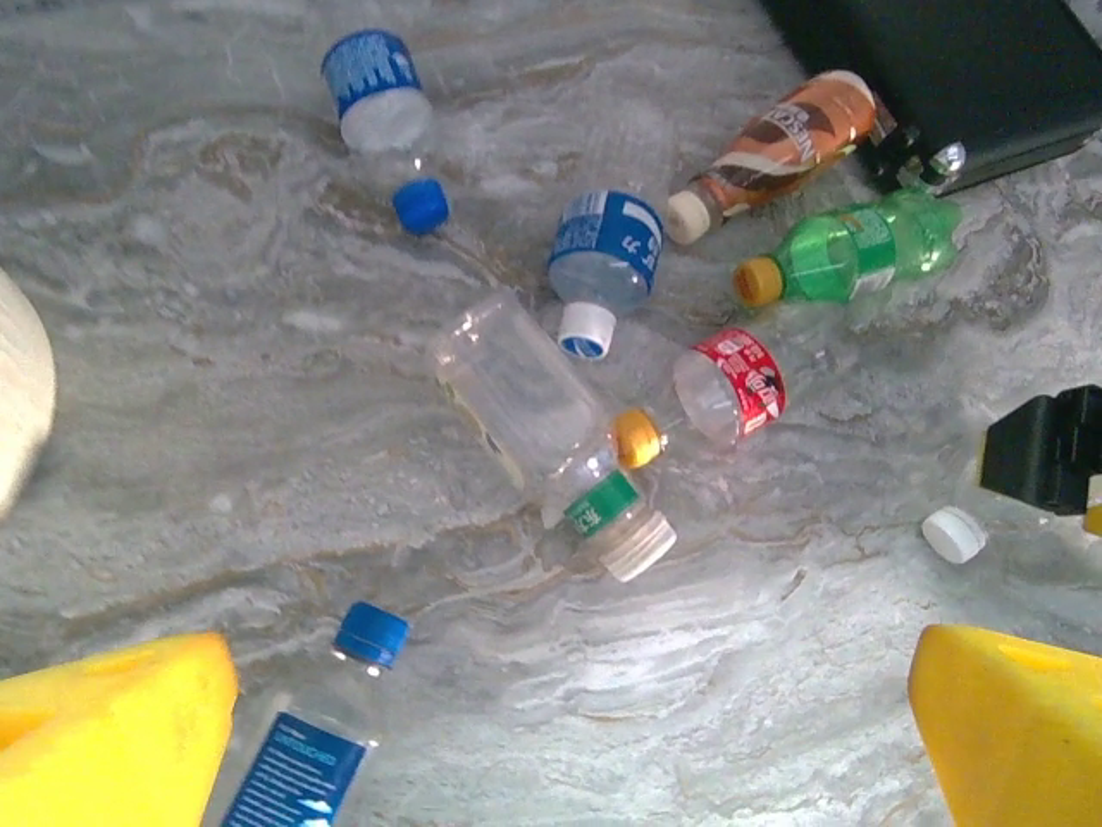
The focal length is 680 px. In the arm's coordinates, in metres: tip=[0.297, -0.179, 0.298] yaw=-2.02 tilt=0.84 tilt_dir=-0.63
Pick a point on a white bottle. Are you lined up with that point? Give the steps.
White bottle: at (541, 421)
Spot straight below the gripper: (463, 675)
Error right in the image: about 0.030 m
Error up in the image: about 0.121 m
Image right, in the arm's axes = (cos(yaw), sin(yaw)) = (cos(-2.02), sin(-2.02)) = (-0.434, -0.901)
Image up, in the arm's axes = (-sin(yaw), cos(yaw)) = (0.901, -0.434)
Move = error right * image right + error up * image up = 0.030 * (-0.434, -0.901) + 0.121 * (0.901, -0.434) = (0.096, -0.080) m
Target = tip + move = (0.297, -0.179) + (0.096, -0.080) = (0.393, -0.259) m
Length of the move = sqrt(0.096^2 + (-0.080)^2) = 0.125 m
Lined up (within 0.02 m)? 0.125 >= 0.02, so no
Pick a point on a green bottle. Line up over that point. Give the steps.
Green bottle: at (851, 250)
Spot straight below the gripper: (463, 675)
Error right in the image: about 0.220 m
Error up in the image: about 0.242 m
Image right, in the arm's axes = (cos(yaw), sin(yaw)) = (cos(-2.02), sin(-2.02)) = (-0.434, -0.901)
Image up, in the arm's axes = (-sin(yaw), cos(yaw)) = (0.901, -0.434)
Move = error right * image right + error up * image up = 0.220 * (-0.434, -0.901) + 0.242 * (0.901, -0.434) = (0.123, -0.303) m
Target = tip + move = (0.297, -0.179) + (0.123, -0.303) = (0.420, -0.482) m
Length of the move = sqrt(0.123^2 + (-0.303)^2) = 0.327 m
Already lined up (within 0.02 m)? 0.327 >= 0.02, so no
